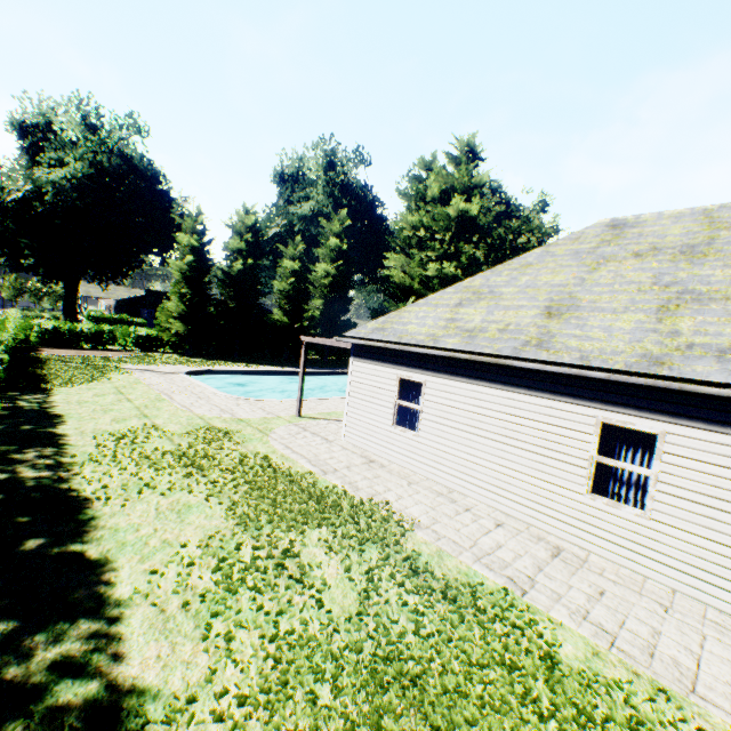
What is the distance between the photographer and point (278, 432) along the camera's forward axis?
12.2 metres

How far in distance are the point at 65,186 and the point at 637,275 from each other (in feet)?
138

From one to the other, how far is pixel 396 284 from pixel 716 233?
3423cm

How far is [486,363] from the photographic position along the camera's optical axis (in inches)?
333

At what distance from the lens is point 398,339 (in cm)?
1018

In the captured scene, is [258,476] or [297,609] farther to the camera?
[258,476]

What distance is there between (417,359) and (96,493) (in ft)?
25.0

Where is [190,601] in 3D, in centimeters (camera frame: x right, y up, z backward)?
(-221, -298, -462)

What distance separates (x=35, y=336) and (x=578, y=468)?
113ft

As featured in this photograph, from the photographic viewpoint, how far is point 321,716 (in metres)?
3.42

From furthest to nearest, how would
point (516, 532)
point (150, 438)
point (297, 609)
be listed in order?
point (150, 438) > point (516, 532) > point (297, 609)

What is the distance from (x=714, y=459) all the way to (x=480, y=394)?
4.04 m

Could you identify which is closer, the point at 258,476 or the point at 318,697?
the point at 318,697

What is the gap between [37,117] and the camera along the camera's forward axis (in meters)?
38.0

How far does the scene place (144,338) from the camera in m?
31.0

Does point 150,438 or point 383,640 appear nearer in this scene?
point 383,640

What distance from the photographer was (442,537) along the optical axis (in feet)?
22.3

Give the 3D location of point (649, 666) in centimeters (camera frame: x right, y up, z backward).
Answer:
(342, -363, -441)

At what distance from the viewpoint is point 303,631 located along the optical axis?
435 cm

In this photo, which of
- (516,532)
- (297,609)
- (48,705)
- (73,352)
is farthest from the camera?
(73,352)

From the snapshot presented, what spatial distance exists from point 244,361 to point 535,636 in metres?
29.9

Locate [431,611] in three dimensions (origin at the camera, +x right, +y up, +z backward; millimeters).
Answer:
(873, -3272, -4859)

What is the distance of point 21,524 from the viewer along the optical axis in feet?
18.9
